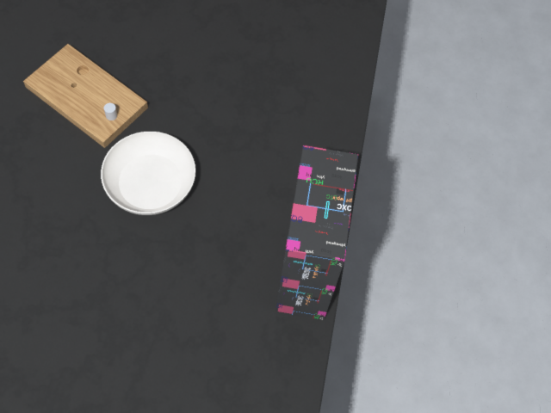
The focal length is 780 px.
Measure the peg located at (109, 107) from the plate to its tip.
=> About 0.8 inches
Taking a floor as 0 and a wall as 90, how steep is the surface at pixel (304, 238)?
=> About 0 deg
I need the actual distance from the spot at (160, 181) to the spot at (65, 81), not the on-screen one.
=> About 8.4 inches
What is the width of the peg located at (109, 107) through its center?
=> About 0.6 inches
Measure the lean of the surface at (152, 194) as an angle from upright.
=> About 90 deg
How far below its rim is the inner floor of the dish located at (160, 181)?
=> About 1.1 inches
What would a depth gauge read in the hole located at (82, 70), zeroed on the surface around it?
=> About 0.3 inches
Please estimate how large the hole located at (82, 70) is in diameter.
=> About 0.7 inches
